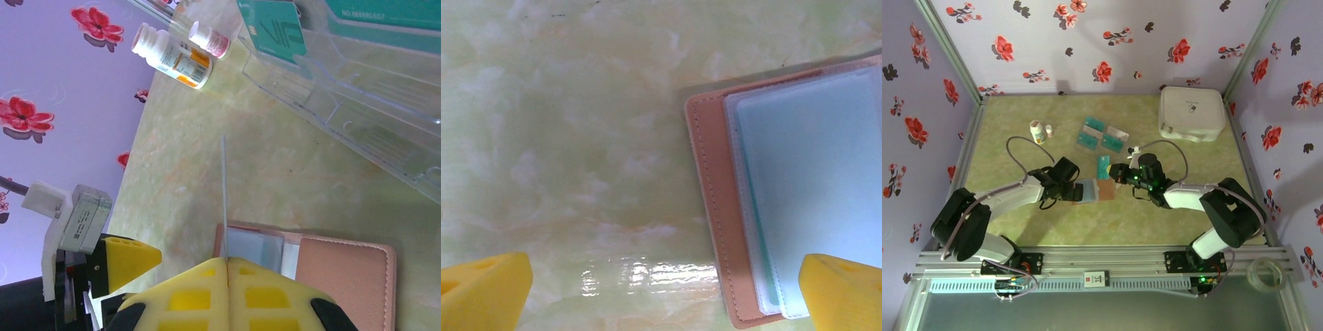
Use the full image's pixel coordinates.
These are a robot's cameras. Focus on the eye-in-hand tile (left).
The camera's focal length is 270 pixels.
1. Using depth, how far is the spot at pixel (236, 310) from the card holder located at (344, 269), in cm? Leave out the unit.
12.9
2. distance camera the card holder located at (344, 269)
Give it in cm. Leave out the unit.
16.2
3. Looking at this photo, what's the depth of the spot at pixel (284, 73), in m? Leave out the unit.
0.257
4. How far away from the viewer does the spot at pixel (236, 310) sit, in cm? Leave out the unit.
6.0
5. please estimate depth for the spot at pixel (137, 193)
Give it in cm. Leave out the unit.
50.2
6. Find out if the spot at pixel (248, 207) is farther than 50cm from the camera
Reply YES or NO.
NO.
